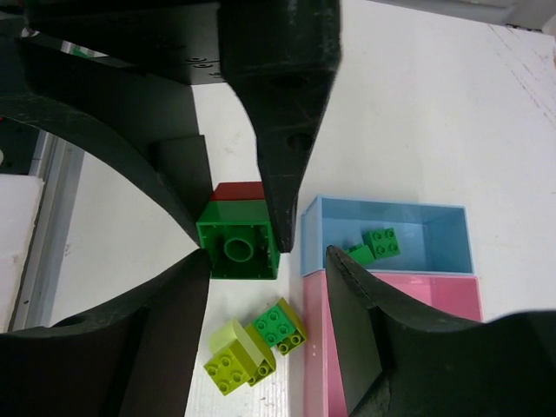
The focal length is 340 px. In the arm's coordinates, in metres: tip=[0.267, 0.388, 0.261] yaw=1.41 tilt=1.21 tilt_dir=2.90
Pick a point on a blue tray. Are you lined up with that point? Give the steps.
Blue tray: at (431, 232)
Where the gripper would land, going straight down: (263, 260)
Gap right in the image ~ 0.240 m
Gap up in the image ~ 0.078 m
Image right, in the arm's axes = (cos(yaw), sin(yaw)) = (cos(1.41), sin(1.41)) = (0.160, 0.987)
Image up, in the arm's axes = (-sin(yaw), cos(yaw)) = (-0.987, 0.160)
Move = gap right * image right + gap up * image up = 0.240 * (0.160, 0.987) + 0.078 * (-0.987, 0.160) = (-0.039, 0.249) m
Target = tip + move = (0.267, 0.388) + (-0.039, 0.249) = (0.228, 0.637) m
Distance to move = sqrt((-0.039)**2 + 0.249**2) = 0.252 m
Lined up (within 0.02 m)? 0.252 >= 0.02, so no
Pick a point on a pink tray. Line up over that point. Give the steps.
Pink tray: at (453, 294)
Where the gripper would land, going straight down: (263, 260)
Gap right in the image ~ 0.241 m
Gap up in the image ~ 0.002 m
Image right, in the arm's axes = (cos(yaw), sin(yaw)) = (cos(1.41), sin(1.41)) = (0.160, 0.987)
Image up, in the arm's axes = (-sin(yaw), cos(yaw)) = (-0.987, 0.160)
Move = gap right * image right + gap up * image up = 0.241 * (0.160, 0.987) + 0.002 * (-0.987, 0.160) = (0.037, 0.238) m
Target = tip + move = (0.267, 0.388) + (0.037, 0.238) = (0.304, 0.626) m
Distance to move = sqrt(0.037**2 + 0.238**2) = 0.241 m
Lined up before the move (within 0.02 m)? 0.241 >= 0.02, so no
